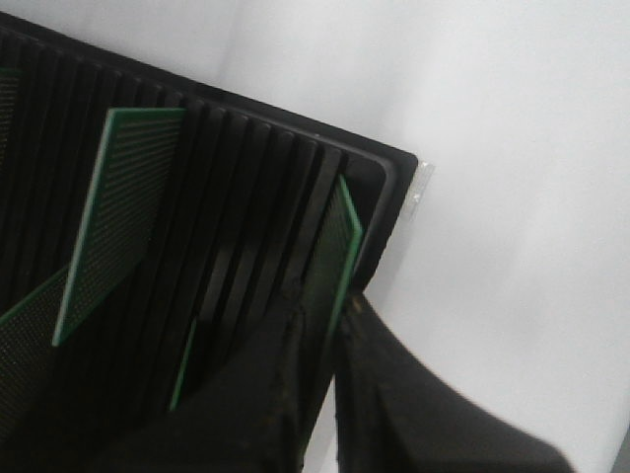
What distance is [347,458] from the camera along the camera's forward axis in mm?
89

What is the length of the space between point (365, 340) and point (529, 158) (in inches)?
5.06

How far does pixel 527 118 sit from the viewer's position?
0.619 ft

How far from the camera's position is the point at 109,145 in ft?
0.374

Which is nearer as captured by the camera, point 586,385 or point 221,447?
point 221,447

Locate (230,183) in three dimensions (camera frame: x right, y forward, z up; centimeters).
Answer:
(-3.2, 18.1, 2.0)

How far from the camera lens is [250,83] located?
0.698ft

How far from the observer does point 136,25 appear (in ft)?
0.733

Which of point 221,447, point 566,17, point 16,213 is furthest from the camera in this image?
point 16,213

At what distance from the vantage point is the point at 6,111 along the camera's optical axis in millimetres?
195

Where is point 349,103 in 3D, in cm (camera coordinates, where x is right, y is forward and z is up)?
(1.5, 20.4, 5.7)

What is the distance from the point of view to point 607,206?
0.184 m

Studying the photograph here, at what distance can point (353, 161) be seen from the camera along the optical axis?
168 mm

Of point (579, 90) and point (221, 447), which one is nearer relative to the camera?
point (221, 447)

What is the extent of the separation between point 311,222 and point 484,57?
0.097m

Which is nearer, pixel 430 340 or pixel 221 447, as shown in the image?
pixel 221 447

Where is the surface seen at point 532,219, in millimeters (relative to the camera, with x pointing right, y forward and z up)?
(85, 190, 7)

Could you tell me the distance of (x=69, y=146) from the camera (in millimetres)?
196

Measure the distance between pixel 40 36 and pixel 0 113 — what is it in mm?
57

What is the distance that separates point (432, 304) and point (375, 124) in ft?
0.257

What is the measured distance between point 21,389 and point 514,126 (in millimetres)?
209

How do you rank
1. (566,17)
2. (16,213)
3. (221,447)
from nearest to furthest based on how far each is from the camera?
(221,447) → (566,17) → (16,213)

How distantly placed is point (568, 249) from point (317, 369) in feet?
0.410
